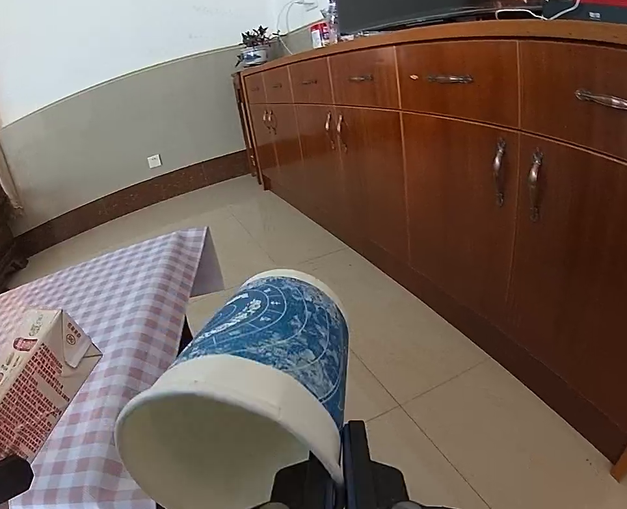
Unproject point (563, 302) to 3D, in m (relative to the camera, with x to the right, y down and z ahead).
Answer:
(0.463, 0.071, 0.635)

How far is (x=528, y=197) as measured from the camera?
66.0 centimetres

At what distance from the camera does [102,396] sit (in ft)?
1.071

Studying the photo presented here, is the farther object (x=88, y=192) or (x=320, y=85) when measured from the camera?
(x=88, y=192)

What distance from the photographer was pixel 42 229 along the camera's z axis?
96.49 inches

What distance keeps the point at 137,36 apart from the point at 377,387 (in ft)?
8.795

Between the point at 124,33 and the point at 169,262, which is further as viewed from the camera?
the point at 124,33

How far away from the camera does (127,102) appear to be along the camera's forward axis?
2412 millimetres

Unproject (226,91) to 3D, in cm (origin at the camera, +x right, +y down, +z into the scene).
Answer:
(-61.8, -117.5, 264.1)

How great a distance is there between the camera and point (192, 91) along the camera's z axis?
8.398 ft

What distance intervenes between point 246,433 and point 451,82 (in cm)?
81.7

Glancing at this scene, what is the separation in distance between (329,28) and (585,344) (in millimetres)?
1744

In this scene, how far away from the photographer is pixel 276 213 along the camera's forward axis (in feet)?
6.727

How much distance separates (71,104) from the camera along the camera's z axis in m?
2.252

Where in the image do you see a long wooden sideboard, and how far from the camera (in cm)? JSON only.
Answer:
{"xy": [557, 155], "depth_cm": 57.0}

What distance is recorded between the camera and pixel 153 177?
2686 mm

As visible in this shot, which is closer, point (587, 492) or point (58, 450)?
point (58, 450)

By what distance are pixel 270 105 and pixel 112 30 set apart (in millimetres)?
1450
